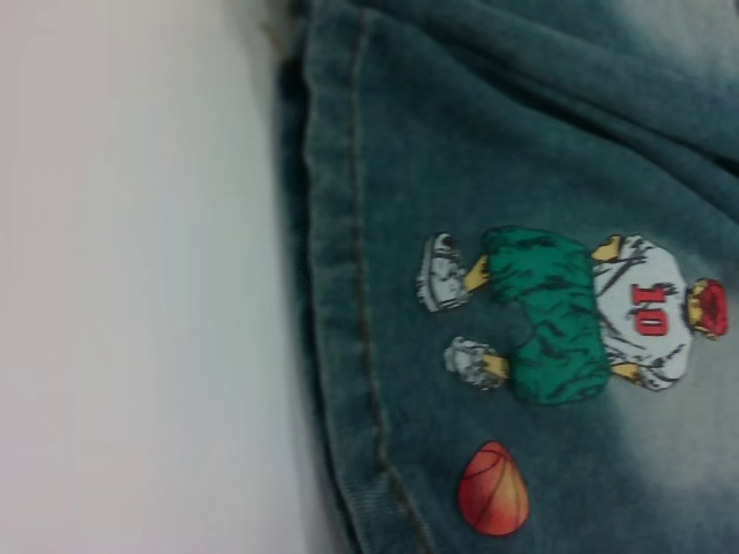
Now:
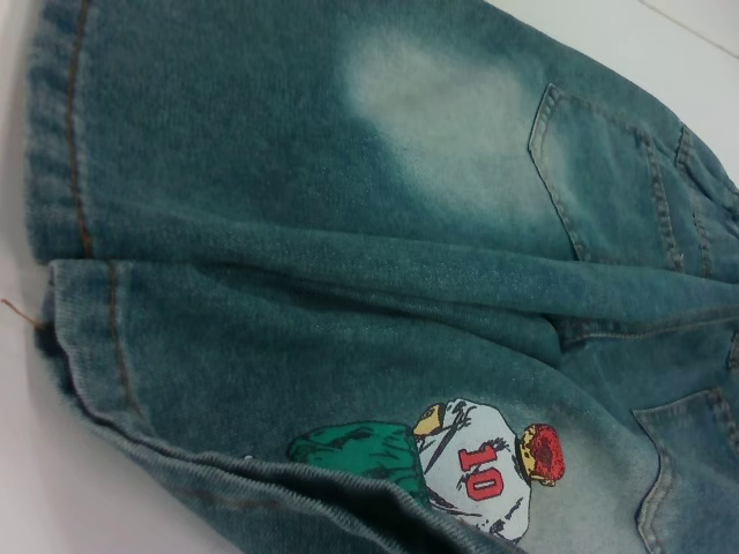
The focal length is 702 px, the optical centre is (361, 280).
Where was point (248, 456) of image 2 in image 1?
[445, 234]
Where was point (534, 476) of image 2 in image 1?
[698, 326]
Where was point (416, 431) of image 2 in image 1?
[594, 255]
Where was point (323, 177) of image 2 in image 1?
out of view
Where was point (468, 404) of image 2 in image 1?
[646, 243]
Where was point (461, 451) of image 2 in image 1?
[633, 286]
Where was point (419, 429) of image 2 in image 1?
[597, 255]
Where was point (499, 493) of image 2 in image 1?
[663, 334]
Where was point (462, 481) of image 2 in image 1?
[631, 314]
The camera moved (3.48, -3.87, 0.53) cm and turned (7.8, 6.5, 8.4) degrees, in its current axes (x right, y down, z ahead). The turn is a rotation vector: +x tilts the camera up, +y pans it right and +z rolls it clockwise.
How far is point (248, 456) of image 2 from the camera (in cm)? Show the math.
Same point in image 1: (445, 234)
Lens distortion: small
Corrected for the turn = (445, 234) rotated by (-7.8, -6.5, -8.4) degrees = (365, 324)
Parallax in y = 324 - 456 = -132 px
Pixels from centre = 324 - 280 = 44 px
Depth = (focal length * move down - pixels from centre * move ahead) / parallax = (702 * (-3.87) - 44 * 0.53) / (-132) = (-2716.74 - 23.32) / (-132) = -2740.06 / (-132) = 20.8 cm
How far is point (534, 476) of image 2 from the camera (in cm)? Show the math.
Same point in image 1: (698, 326)
Lens distortion: small
Corrected for the turn = (698, 326) rotated by (-7.8, -6.5, -8.4) degrees = (618, 376)
Parallax in y = 376 - 476 = -100 px
Pixels from centre = 376 - 280 = 96 px
Depth = (focal length * move down - pixels from centre * move ahead) / parallax = (702 * (-3.87) - 96 * 0.53) / (-100) = (-2716.74 - 50.88) / (-100) = -2767.62 / (-100) = 27.7 cm
